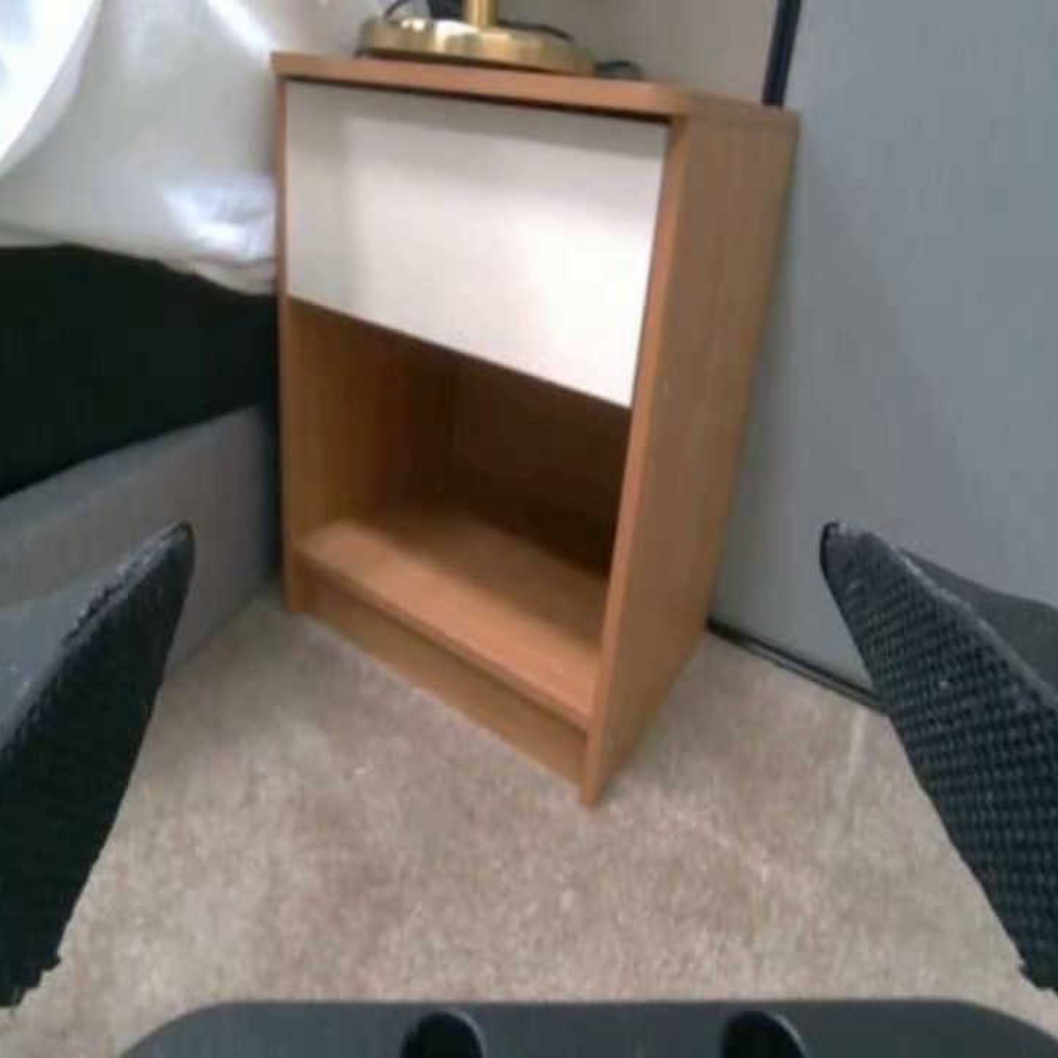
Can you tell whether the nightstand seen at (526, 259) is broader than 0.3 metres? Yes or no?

Yes.

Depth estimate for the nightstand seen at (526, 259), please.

Roughly 54.1 centimetres.

